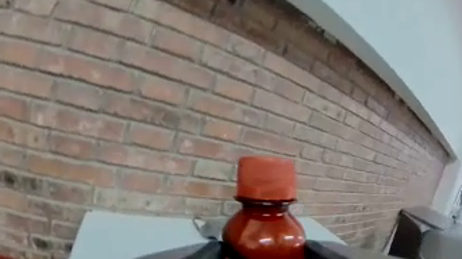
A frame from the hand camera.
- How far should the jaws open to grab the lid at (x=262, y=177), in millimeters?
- 31 millimeters
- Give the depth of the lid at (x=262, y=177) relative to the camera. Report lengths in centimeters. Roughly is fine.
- 11 centimeters
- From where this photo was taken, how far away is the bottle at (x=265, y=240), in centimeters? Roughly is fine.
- 10 centimeters
